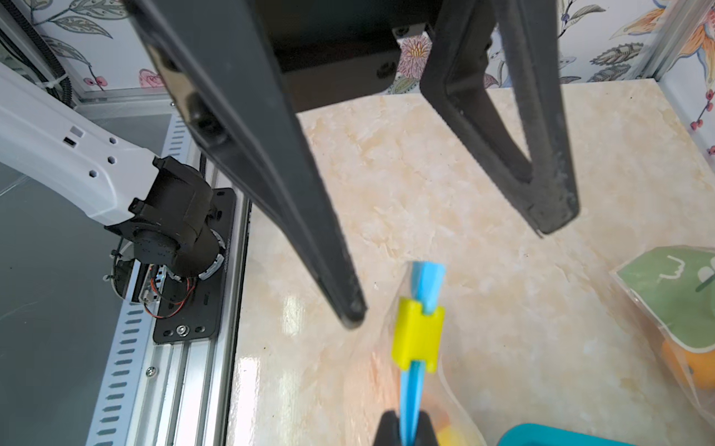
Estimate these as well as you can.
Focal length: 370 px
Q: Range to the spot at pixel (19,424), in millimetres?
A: 446
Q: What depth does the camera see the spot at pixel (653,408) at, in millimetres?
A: 362
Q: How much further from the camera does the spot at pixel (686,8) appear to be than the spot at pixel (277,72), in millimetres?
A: 462
